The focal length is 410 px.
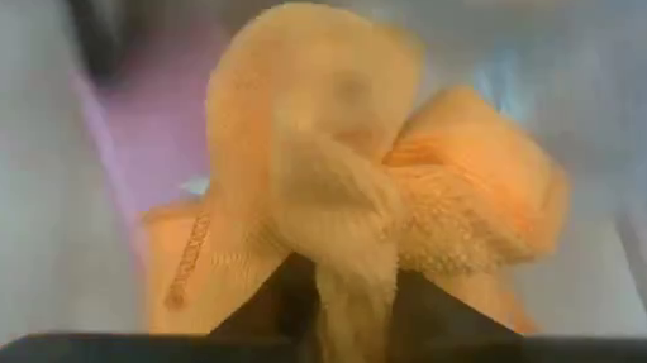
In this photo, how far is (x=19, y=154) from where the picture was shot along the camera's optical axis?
169mm

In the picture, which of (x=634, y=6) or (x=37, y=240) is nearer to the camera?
(x=37, y=240)

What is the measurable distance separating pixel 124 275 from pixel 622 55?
0.257 meters

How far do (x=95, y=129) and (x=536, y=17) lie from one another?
0.226m

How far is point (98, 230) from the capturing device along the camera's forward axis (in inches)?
6.36

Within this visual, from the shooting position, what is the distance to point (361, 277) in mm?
83

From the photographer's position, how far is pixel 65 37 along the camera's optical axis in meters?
0.192

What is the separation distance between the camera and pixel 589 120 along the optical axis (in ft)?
0.658

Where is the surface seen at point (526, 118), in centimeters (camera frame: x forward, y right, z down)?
(19.8, 9.4, -3.0)

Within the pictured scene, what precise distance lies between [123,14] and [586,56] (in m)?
0.224

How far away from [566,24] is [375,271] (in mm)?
206

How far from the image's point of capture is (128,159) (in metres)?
0.173

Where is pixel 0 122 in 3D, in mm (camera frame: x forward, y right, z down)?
(173, -146, -27)

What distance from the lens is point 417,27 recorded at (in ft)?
0.692

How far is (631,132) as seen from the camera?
200 millimetres

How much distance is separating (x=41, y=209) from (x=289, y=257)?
0.133 m

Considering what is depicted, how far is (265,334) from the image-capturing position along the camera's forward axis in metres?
0.057

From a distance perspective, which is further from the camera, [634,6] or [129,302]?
[634,6]

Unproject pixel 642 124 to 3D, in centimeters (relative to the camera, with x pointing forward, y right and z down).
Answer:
(20.2, 14.9, -2.7)

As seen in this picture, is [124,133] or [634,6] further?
[634,6]

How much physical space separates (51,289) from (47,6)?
0.469ft
